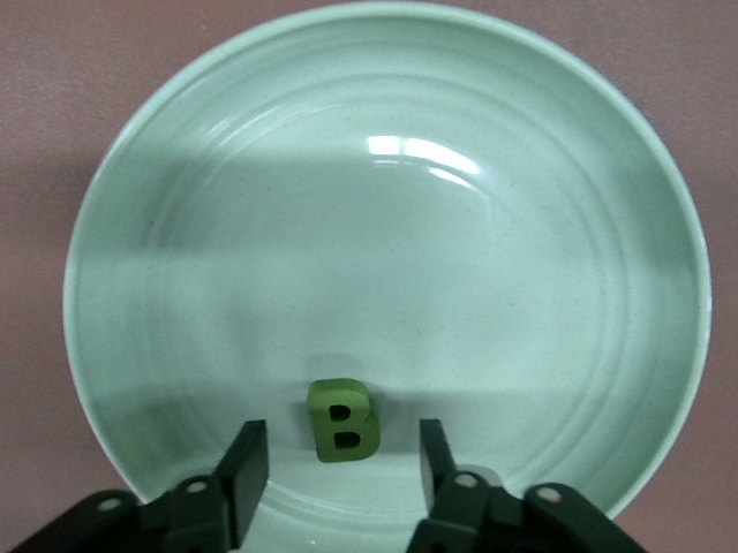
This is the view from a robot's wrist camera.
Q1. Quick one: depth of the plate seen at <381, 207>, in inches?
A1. 6

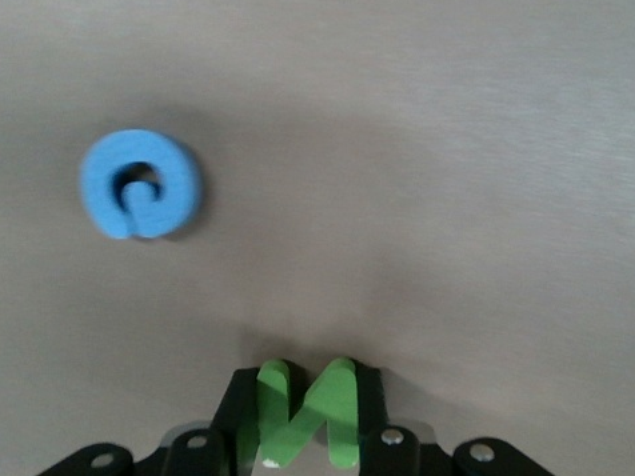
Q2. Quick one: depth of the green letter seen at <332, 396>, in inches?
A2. 6

